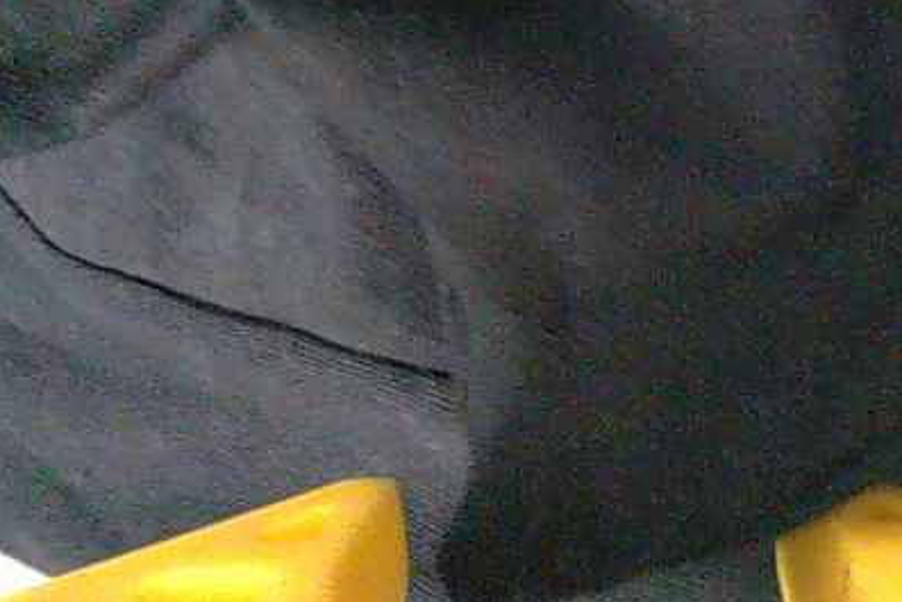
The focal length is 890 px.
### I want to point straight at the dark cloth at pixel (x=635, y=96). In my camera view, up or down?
up

